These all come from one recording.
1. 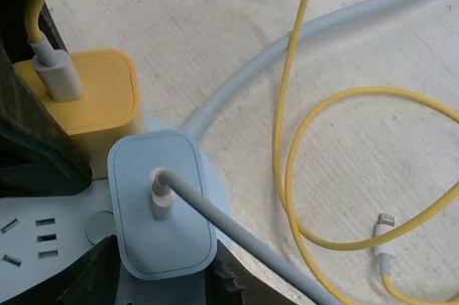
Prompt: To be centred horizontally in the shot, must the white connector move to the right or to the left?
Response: right

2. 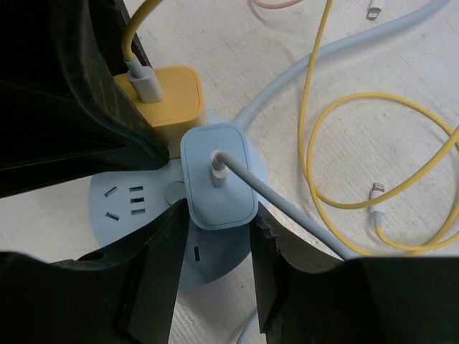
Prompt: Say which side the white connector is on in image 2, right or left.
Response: left

